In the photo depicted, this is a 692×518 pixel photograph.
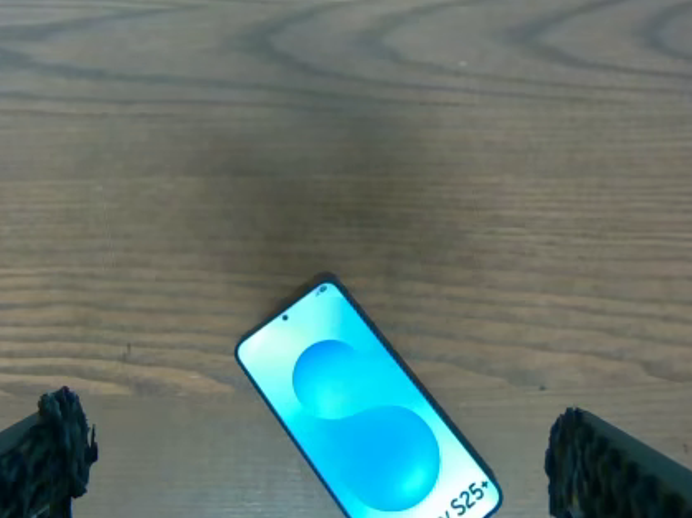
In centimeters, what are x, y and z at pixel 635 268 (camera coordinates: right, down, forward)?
(17.9, 0.6, 34.2)

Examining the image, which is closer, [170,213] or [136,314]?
[136,314]

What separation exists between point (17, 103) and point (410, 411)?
0.345 m

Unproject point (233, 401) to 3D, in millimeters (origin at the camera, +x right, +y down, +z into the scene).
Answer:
(-66, 83, 311)

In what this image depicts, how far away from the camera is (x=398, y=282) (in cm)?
33.6

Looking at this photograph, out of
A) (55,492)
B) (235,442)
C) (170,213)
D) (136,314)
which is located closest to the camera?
(55,492)

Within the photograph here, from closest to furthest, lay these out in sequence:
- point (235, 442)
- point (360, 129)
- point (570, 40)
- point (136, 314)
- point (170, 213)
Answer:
point (235, 442) < point (136, 314) < point (170, 213) < point (360, 129) < point (570, 40)

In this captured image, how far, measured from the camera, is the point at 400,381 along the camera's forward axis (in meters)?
0.306

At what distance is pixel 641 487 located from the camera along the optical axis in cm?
7.3

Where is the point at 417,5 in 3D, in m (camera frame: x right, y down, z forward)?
(0.053, -0.192, 0.405)

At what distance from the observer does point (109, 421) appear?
0.306 meters

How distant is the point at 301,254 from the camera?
0.340 meters

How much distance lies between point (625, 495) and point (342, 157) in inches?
12.06

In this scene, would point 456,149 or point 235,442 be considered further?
point 456,149

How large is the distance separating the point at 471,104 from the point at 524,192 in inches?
2.89

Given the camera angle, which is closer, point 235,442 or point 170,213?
point 235,442

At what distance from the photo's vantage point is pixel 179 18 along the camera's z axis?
1.308 ft

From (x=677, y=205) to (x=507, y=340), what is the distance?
0.486ft

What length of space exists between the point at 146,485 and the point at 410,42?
342 mm

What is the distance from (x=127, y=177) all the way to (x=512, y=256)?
258mm

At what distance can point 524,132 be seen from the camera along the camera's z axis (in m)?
0.371

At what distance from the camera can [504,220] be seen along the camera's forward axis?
35.1 cm

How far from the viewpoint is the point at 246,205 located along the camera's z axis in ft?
1.149
